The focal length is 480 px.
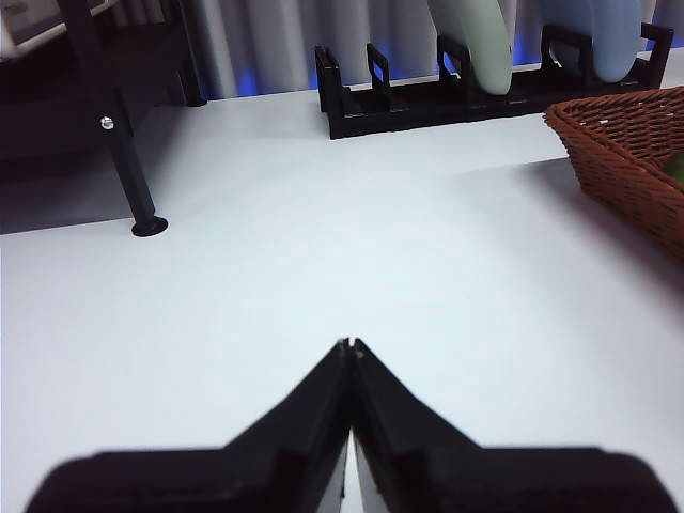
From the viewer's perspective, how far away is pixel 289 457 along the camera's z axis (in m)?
0.061

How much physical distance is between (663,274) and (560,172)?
0.521 ft

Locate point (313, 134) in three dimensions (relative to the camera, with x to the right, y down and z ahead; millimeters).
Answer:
(-43, -146, 576)

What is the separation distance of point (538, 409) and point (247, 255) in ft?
0.737

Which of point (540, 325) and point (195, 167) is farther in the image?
point (195, 167)

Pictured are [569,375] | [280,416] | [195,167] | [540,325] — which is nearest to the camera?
[280,416]

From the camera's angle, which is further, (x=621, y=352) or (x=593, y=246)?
(x=593, y=246)

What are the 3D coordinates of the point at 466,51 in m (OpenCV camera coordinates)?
(0.129, -0.227, 0.538)

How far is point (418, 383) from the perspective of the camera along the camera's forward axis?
9.95 inches

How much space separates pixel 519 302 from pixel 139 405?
8.82 inches

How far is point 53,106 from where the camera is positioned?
32.8 cm

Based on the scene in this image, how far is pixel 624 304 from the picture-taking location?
29.4 cm

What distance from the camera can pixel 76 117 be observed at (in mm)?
334

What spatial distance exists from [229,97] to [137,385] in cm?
56.1

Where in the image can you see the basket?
(631,150)

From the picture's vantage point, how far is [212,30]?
0.673 metres

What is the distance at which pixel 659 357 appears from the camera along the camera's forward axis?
25.7cm

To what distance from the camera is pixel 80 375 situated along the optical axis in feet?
0.892
